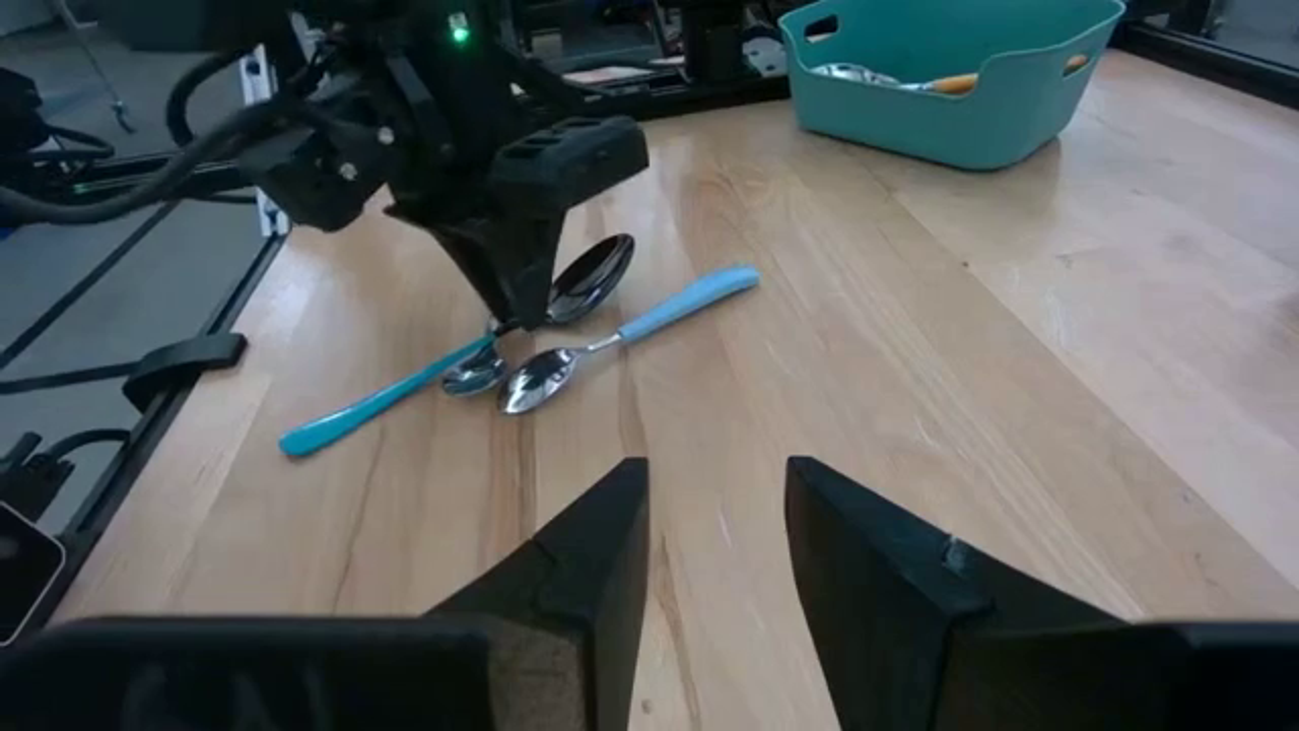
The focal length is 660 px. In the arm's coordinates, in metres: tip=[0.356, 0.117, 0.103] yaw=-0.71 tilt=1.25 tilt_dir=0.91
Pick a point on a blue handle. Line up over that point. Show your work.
Blue handle: pixel (727, 281)
Spot straight below the gripper: below the image
Error right in the image ≈ 0.013 m
Error up in the image ≈ 0.226 m
Image right, in the arm's axes = (cos(yaw), sin(yaw)) = (cos(-0.71), sin(-0.71)) = (0.758, -0.652)
Image up, in the arm's axes = (-sin(yaw), cos(yaw)) = (0.652, 0.758)
Move = error right × image right + error up × image up = 0.013 × (0.758, -0.652) + 0.226 × (0.652, 0.758) = (0.157, 0.163) m
New position = tip + move = (0.356, 0.117) + (0.157, 0.163) = (0.513, 0.280) m
Length of the move = √(0.157² + 0.163²) = 0.226 m
Lined up before the move (within 0.02 m)? 0.226 ≥ 0.02, so no
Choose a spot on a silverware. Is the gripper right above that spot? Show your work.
Silverware: pixel (589, 281)
Spot straight below the gripper: below the image
Error right in the image ≈ -0.058 m
Error up in the image ≈ 0.223 m
Image right, in the arm's axes = (cos(yaw), sin(yaw)) = (cos(-0.71), sin(-0.71)) = (0.758, -0.652)
Image up, in the arm's axes = (-sin(yaw), cos(yaw)) = (0.652, 0.758)
Move = error right × image right + error up × image up = -0.058 × (0.758, -0.652) + 0.223 × (0.652, 0.758) = (0.101, 0.207) m
New position = tip + move = (0.356, 0.117) + (0.101, 0.207) = (0.457, 0.324) m
Length of the move = √(0.101² + 0.207²) = 0.230 m
Lined up (within 0.02 m)? 0.230 ≥ 0.02, so no
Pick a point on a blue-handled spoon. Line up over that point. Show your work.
Blue-handled spoon: pixel (542, 374)
Spot straight below the gripper: below the image
Error right in the image ≈ -0.078 m
Error up in the image ≈ 0.163 m
Image right, in the arm's axes = (cos(yaw), sin(yaw)) = (cos(-0.71), sin(-0.71)) = (0.758, -0.652)
Image up, in the arm's axes = (-sin(yaw), cos(yaw)) = (0.652, 0.758)
Move = error right × image right + error up × image up = -0.078 × (0.758, -0.652) + 0.163 × (0.652, 0.758) = (0.047, 0.174) m
New position = tip + move = (0.356, 0.117) + (0.047, 0.174) = (0.403, 0.291) m
Length of the move = √(0.047² + 0.174²) = 0.180 m
Lined up before the move (within 0.02 m)? 0.180 ≥ 0.02, so no
